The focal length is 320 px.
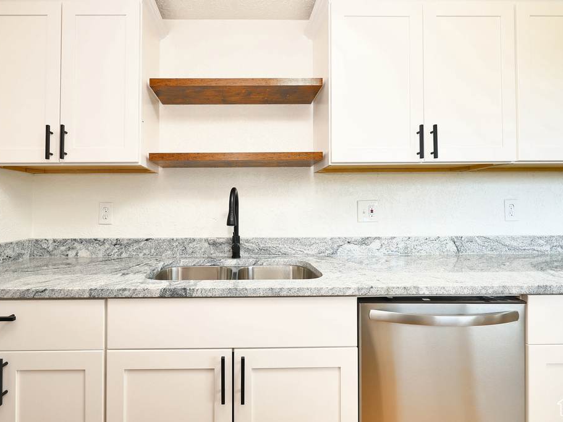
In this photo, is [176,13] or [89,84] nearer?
[89,84]

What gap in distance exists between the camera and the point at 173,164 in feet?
5.34

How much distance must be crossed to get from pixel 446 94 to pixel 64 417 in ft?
6.32

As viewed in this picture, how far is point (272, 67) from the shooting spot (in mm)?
1781

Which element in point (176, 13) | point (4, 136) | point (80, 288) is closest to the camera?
point (80, 288)

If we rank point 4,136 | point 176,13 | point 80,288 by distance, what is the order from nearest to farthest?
1. point 80,288
2. point 4,136
3. point 176,13

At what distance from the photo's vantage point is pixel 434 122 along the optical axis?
147cm

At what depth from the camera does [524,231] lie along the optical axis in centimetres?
184

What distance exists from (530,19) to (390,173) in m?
0.88

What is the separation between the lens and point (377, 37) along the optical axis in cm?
145

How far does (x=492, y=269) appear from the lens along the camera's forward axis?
1.39 metres

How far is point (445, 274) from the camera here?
129 centimetres

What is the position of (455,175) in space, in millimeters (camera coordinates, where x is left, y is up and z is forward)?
(-951, 197, 1820)

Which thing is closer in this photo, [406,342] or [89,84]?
[406,342]

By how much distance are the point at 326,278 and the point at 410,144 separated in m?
0.73

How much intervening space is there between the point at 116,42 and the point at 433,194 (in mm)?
1737

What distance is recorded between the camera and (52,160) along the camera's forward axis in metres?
1.35

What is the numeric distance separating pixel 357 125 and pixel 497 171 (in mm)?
938

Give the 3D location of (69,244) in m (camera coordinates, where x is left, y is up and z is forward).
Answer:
(1.12, -0.18, 1.66)

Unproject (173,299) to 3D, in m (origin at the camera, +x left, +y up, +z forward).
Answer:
(0.36, -0.30, 1.07)

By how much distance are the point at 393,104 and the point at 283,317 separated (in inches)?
40.6

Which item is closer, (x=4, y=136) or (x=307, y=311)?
(x=307, y=311)

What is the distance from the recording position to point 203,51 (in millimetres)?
1760
